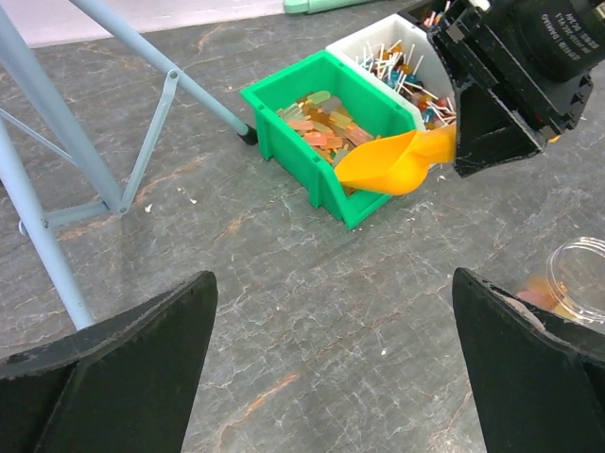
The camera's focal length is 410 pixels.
claw tip to the green bin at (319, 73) distance - 15.1 inches
lateral gap from the gripper to the jar - right: 10.1 inches
gripper lateral delta to the yellow scoop - right: 1.7 inches
approach-axis distance from fingertips to the jar - 5.4 inches
